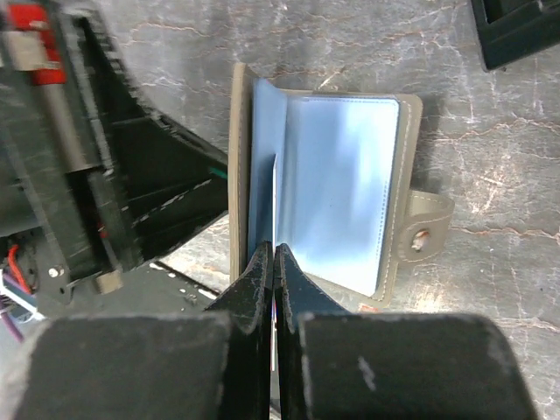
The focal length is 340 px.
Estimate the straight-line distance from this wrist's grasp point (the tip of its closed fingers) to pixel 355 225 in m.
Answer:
0.04

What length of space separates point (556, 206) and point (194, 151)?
0.16 meters

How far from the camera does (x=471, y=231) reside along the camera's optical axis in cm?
16.8

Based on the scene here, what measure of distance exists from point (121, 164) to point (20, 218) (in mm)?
38

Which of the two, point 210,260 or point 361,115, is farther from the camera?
point 210,260

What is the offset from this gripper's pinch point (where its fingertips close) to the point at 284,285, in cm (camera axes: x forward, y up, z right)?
(-5.2, -0.3, 0.4)

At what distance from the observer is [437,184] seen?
0.17 meters

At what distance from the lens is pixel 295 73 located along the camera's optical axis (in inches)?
7.23

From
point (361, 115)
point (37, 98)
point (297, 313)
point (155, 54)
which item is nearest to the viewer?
point (297, 313)

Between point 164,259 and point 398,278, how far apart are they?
0.544 feet

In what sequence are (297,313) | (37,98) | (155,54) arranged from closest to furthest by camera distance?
(297,313) < (37,98) < (155,54)

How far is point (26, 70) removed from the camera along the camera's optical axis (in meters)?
0.09

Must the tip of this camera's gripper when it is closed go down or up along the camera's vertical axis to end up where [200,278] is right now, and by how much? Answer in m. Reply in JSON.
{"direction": "down", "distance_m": 0.031}

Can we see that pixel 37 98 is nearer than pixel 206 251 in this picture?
Yes

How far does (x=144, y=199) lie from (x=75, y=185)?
1.24 inches

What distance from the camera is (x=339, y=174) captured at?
0.517 feet

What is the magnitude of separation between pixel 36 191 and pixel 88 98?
0.108 feet

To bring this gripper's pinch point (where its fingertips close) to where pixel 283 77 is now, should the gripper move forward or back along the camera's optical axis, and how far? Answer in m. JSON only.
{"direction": "forward", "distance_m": 0.037}

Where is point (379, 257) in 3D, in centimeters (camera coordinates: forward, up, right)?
(15.9, -2.1, 4.7)

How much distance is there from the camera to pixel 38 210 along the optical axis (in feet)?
0.35

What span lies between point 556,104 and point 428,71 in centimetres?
5.4

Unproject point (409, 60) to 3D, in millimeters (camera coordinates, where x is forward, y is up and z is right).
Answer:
(161, 71, 62)

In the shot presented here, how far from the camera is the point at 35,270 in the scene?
31.0 centimetres

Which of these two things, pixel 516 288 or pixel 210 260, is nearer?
pixel 516 288

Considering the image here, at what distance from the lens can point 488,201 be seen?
0.532 ft

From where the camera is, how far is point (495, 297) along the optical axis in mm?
171

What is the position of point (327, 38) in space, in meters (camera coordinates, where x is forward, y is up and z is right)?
(0.173, 0.088, 0.025)
